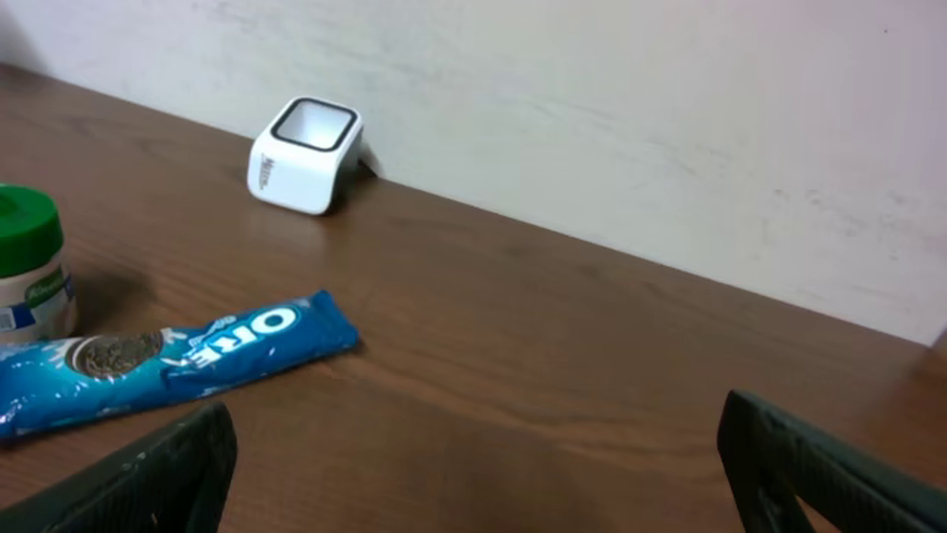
How far in front of the end effector tip, along its axis, is the blue Oreo pack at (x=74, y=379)? No need to be exact. Reply in plain English. -> The approach-axis offset between the TCP and the blue Oreo pack is 123 mm.
How far in front of the end effector tip, along its axis, is the jar? No need to be exact. Reply in plain English. -> The approach-axis offset between the TCP and the jar is 153 mm.
How far in front of the end effector tip, along its axis, is the ribbed green lid? No need to be exact. Reply in plain English. -> The approach-axis offset between the TCP and the ribbed green lid is 156 mm.
Relative to the gripper, is the jar on the left? True or false? -> True.
Exercise: find the lateral displacement from the fingertips to the blue Oreo pack. No need to be exact. Reply in plain English. -> Relative to the jaws, the side-to-side position of the blue Oreo pack is 202 mm to the left.
teleop check: sideways distance from claw to the ribbed green lid? No need to be exact. Reply in plain English. -> The horizontal offset in the image from the tool tip to the ribbed green lid is 226 mm to the left.
